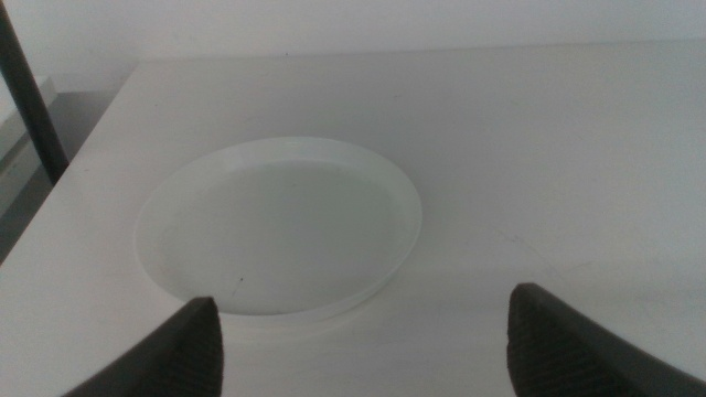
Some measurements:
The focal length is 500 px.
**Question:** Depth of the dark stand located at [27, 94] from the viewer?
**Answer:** 0.374 metres

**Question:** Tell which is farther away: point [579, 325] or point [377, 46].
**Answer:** Point [377, 46]

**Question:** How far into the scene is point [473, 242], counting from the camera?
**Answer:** 0.334 metres

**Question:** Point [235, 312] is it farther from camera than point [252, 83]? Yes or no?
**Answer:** No

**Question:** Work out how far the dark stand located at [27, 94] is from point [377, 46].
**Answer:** 0.370 metres

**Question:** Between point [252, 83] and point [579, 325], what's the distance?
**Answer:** 0.503 metres

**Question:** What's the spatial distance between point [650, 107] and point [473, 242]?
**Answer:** 0.278 metres

